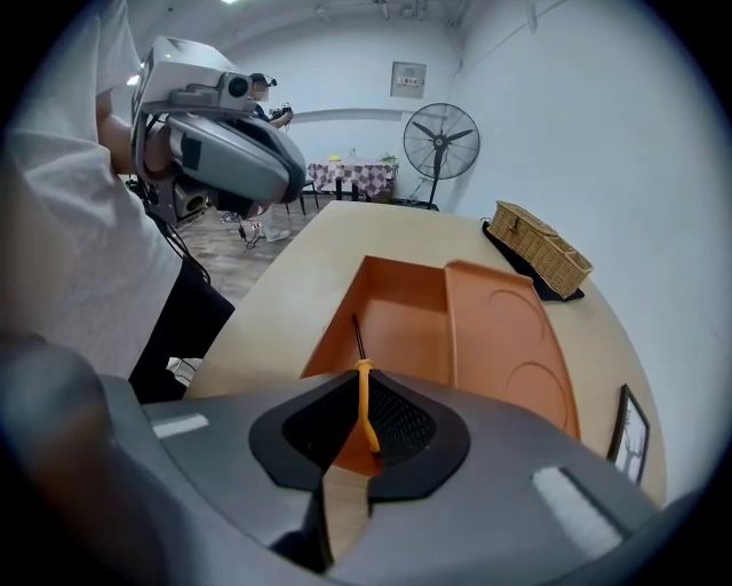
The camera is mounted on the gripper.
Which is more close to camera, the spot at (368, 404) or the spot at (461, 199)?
spot at (368, 404)
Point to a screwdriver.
(364, 401)
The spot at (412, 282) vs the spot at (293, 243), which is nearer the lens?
spot at (412, 282)
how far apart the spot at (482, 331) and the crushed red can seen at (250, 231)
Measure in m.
Not in this picture.
